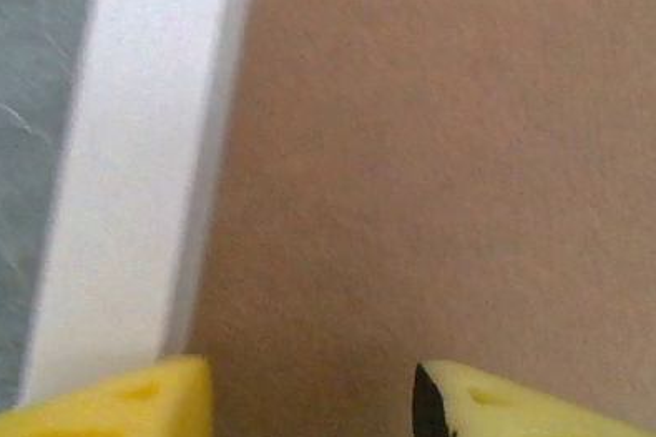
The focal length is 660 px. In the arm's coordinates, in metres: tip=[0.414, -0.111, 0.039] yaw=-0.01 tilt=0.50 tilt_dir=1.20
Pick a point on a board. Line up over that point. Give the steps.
Board: at (525, 54)
Spot straight below the gripper: (284, 345)
Gap right in the picture ≈ 0.048 m
Gap up in the picture ≈ 0.054 m
Picture right, in the arm's axes = (cos(yaw), sin(yaw)) = (cos(-0.01), sin(-0.01)) = (1.000, -0.010)
Picture up, in the arm's axes = (-sin(yaw), cos(yaw)) = (0.010, 1.000)
Move = gap right × picture right + gap up × picture up = 0.048 × (1.000, -0.010) + 0.054 × (0.010, 1.000) = (0.049, 0.054) m
Target = tip + move = (0.414, -0.111) + (0.049, 0.054) = (0.463, -0.057) m
Length of the move = √(0.049² + 0.054²) = 0.073 m
Lined up before moving (within 0.02 m)? 0.073 ≥ 0.02, so no
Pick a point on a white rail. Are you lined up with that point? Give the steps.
White rail: at (153, 87)
Spot straight below the gripper: (284, 345)
Gap right in the picture ≈ -0.021 m
Gap up in the picture ≈ 0.046 m
Picture right, in the arm's axes = (cos(yaw), sin(yaw)) = (cos(-0.01), sin(-0.01)) = (1.000, -0.010)
Picture up, in the arm's axes = (-sin(yaw), cos(yaw)) = (0.010, 1.000)
Move = gap right × picture right + gap up × picture up = -0.021 × (1.000, -0.010) + 0.046 × (0.010, 1.000) = (-0.021, 0.046) m
Target = tip + move = (0.414, -0.111) + (-0.021, 0.046) = (0.393, -0.065) m
Length of the move = √((-0.021)² + 0.046²) = 0.051 m
Lined up (within 0.02 m)? 0.051 ≥ 0.02, so no
